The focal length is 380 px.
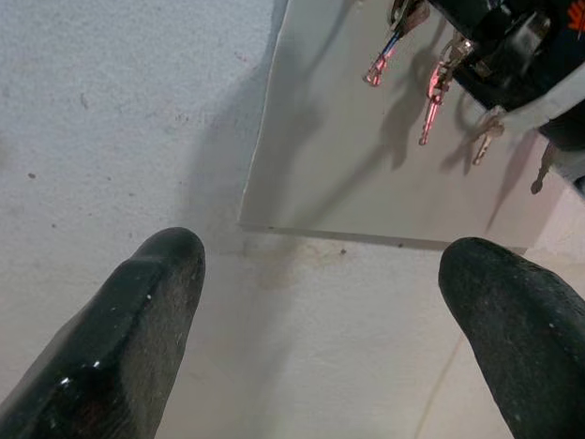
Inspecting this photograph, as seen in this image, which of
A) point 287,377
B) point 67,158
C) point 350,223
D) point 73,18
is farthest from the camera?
point 287,377

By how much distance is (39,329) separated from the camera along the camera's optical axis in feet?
0.840

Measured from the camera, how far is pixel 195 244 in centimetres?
9.4

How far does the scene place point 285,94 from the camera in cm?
23.2

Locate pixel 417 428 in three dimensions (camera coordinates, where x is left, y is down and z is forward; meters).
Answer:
(-0.152, 0.253, 0.459)

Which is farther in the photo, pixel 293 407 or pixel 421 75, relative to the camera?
pixel 293 407

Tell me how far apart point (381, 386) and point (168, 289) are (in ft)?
1.253

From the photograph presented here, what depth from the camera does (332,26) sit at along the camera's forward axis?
22.1 centimetres

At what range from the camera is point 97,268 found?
249 millimetres

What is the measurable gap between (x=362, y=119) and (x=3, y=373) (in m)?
0.299

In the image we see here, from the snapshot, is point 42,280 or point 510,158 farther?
point 510,158

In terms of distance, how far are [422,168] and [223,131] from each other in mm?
149

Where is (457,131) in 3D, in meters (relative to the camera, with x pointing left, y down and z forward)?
(-0.121, -0.064, 0.277)

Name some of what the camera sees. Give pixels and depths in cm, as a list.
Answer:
- board (351,174): 26.9 cm

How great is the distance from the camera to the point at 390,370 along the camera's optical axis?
0.391 m

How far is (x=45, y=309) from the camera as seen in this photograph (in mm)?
251

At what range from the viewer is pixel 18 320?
0.816 ft

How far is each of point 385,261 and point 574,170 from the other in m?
0.166
